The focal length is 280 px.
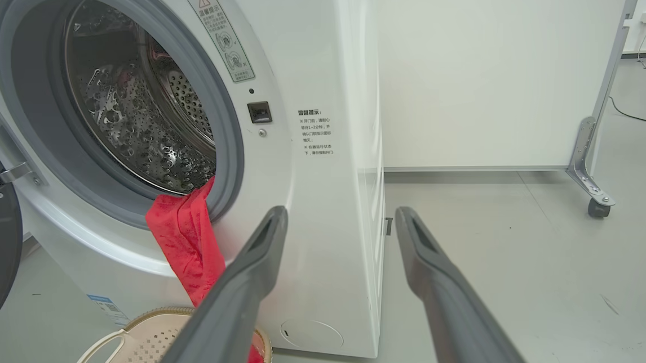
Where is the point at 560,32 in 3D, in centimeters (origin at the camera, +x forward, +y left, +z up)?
(59.8, -50.5, 31.7)

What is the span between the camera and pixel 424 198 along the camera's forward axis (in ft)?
2.545

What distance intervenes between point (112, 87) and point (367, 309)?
53.9 centimetres

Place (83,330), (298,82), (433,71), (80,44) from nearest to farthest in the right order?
(298,82) → (80,44) → (83,330) → (433,71)

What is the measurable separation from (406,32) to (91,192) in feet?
2.221

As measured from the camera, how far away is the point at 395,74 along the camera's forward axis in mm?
717

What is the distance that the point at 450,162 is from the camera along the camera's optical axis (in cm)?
78.4

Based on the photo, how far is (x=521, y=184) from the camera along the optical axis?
2.522 ft

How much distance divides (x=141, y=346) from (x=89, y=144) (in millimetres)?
301

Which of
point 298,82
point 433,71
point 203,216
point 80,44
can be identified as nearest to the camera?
point 298,82

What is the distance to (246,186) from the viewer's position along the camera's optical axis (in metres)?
0.287

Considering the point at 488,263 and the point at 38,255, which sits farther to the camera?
the point at 38,255

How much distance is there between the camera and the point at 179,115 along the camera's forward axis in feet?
1.878

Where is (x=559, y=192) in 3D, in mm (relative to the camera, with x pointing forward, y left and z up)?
(711, -623, -28)

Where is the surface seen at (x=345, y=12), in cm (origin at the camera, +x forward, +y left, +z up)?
(19.7, -1.5, 11.2)

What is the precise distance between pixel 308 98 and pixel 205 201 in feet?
0.553

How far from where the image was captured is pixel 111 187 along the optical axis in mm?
372

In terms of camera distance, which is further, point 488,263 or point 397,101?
point 397,101

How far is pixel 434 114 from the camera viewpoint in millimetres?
736

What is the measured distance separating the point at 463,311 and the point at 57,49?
0.447 m

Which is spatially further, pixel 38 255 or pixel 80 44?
pixel 38 255

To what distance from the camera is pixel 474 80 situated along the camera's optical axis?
0.681m

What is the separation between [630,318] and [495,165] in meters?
0.450
